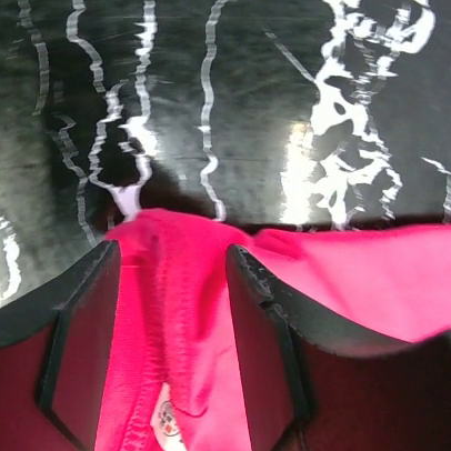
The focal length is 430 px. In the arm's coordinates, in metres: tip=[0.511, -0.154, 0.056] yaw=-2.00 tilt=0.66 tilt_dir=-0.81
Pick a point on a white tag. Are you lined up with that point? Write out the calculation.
White tag: at (166, 427)
Where the gripper would land if it went straight down: (156, 232)
Offset right in the picture ≈ 0.005 m
Offset up in the picture ≈ -0.097 m
Picture right, in the arm's axes = (cos(yaw), sin(yaw)) = (cos(-2.00), sin(-2.00)) = (-0.416, -0.909)
Picture up, in the arm's axes = (-sin(yaw), cos(yaw)) = (0.909, -0.416)
Move = offset right × picture right + offset up × picture up = 0.005 × (-0.416, -0.909) + (-0.097) × (0.909, -0.416) = (-0.090, 0.036) m
Goal = tip + move = (0.511, -0.154) + (-0.090, 0.036) = (0.421, -0.118) m
Length of the move = √((-0.090)² + 0.036²) = 0.097 m
Lined up (within 0.02 m)? 0.097 ≥ 0.02, so no
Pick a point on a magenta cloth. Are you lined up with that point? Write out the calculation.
Magenta cloth: at (412, 283)
Where the gripper would land if it went straight down: (156, 232)
Offset right in the picture ≈ 0.139 m
Offset up in the picture ≈ -0.043 m
Picture right, in the arm's axes = (cos(yaw), sin(yaw)) = (cos(-2.00), sin(-2.00)) = (-0.416, -0.909)
Picture up, in the arm's axes = (-sin(yaw), cos(yaw)) = (0.909, -0.416)
Move = offset right × picture right + offset up × picture up = 0.139 × (-0.416, -0.909) + (-0.043) × (0.909, -0.416) = (-0.097, -0.108) m
Goal = tip + move = (0.511, -0.154) + (-0.097, -0.108) = (0.414, -0.262) m
Length of the move = √((-0.097)² + (-0.108)²) = 0.145 m
Lined up (within 0.02 m)? 0.145 ≥ 0.02, so no
